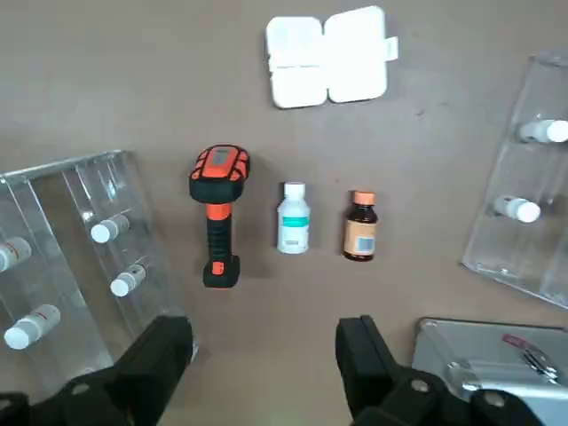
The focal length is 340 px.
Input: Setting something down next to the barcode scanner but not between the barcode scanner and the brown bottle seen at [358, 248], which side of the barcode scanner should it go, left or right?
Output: left
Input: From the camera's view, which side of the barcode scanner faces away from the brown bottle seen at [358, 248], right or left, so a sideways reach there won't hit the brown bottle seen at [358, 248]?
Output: left
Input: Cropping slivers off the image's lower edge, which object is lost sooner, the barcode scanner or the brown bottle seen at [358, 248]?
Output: the brown bottle
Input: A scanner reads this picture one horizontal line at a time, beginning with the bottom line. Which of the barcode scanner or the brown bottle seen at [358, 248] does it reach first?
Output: the brown bottle
